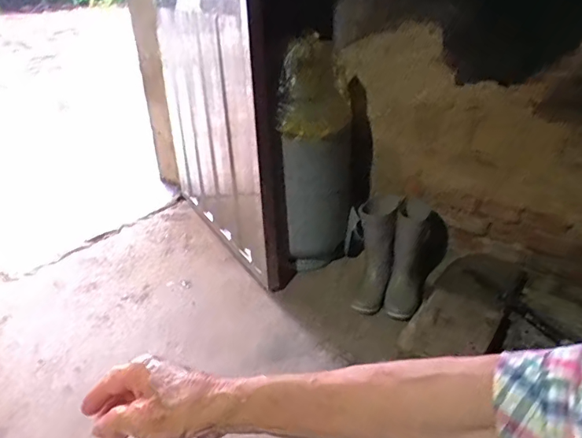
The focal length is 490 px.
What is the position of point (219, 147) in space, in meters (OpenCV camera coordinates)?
(-0.244, -0.244, 1.668)

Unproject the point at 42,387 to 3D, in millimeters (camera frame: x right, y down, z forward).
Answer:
(-583, 395, 1138)

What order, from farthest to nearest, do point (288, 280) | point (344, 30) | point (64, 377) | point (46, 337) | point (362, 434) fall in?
point (344, 30), point (288, 280), point (46, 337), point (64, 377), point (362, 434)

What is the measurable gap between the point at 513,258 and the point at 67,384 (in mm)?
1248

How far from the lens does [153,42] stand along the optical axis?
2.101 meters

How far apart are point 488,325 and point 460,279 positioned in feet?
0.493

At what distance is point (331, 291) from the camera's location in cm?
158.4

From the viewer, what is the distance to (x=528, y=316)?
121.6 centimetres

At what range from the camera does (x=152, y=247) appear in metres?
1.775

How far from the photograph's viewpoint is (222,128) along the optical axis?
5.188ft

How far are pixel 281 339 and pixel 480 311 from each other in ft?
1.695

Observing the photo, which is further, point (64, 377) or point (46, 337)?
point (46, 337)

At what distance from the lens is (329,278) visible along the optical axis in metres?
1.590

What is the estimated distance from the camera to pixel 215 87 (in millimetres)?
1553

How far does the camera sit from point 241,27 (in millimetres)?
1272

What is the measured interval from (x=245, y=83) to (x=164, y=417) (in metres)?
1.084

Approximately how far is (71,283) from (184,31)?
3.038ft

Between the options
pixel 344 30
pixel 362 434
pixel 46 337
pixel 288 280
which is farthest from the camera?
pixel 344 30

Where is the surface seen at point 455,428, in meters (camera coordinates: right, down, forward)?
(0.105, 0.134, 0.311)

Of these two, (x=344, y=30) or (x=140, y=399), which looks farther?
(x=344, y=30)

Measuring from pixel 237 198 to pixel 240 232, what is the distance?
121 millimetres

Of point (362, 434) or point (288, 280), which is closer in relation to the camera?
point (362, 434)

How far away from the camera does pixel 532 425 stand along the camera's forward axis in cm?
28.2
